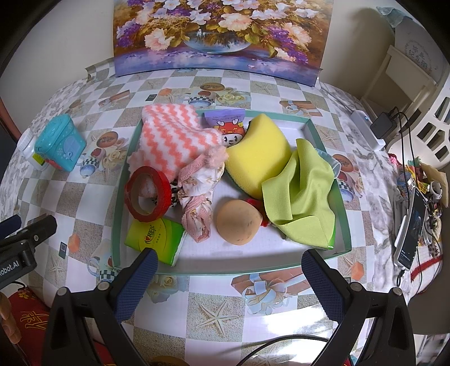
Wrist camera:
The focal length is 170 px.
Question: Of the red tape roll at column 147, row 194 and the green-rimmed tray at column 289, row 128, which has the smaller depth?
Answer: red tape roll

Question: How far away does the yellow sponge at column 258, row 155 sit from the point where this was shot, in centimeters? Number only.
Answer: 19

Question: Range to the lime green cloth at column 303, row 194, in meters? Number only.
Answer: 0.18

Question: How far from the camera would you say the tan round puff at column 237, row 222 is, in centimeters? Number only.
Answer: 18

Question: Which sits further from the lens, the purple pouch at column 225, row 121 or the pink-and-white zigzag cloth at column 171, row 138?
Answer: purple pouch

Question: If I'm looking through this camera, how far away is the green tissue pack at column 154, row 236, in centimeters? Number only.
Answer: 17

